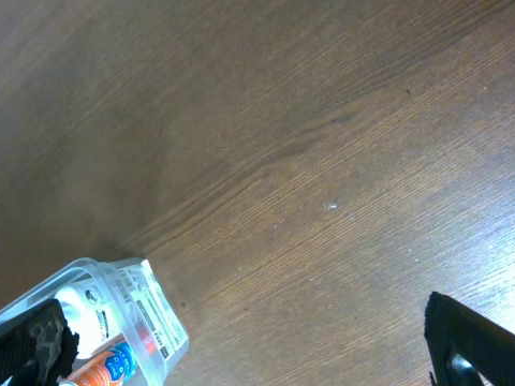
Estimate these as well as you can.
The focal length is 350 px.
How far do the arm's fingertips sit from the white bottle? Tell me briefly.
Answer:
Something like 23.8 cm.
